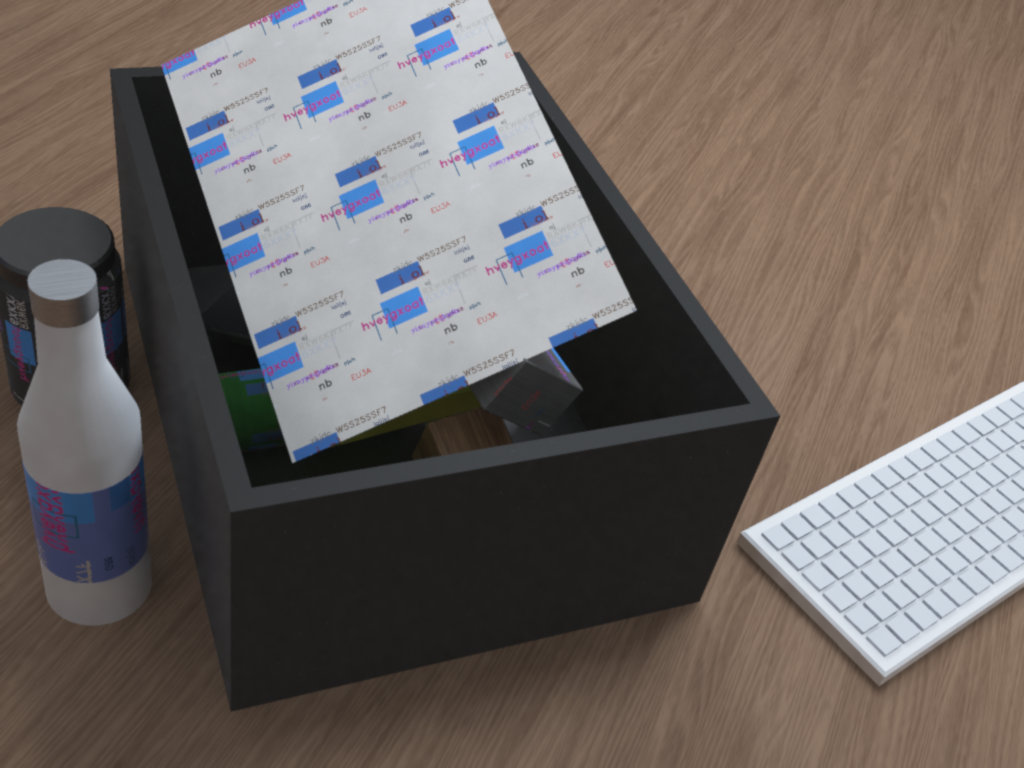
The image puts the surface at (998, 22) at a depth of 1536 millimeters.
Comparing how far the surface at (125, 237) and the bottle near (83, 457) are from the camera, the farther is the surface at (125, 237).
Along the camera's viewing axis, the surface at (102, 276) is 743 millimeters out.
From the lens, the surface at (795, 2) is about 1482 millimeters away.
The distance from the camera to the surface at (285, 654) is 647 millimeters.
